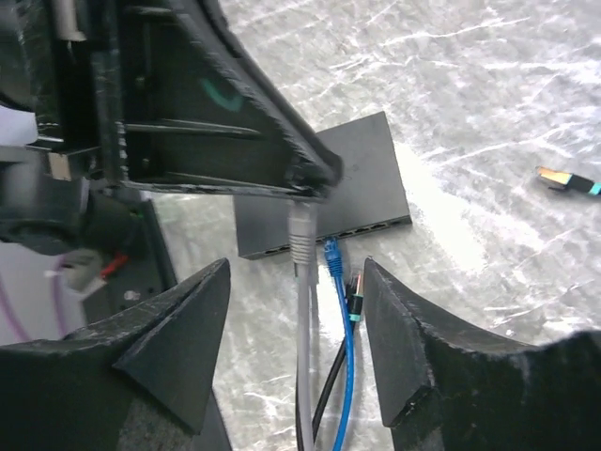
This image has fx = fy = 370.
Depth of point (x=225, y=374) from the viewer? ~34.6 cm
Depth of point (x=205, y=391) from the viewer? ~11.4 cm
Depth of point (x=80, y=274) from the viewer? ~43.3 cm
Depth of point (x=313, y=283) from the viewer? ~33.7 cm
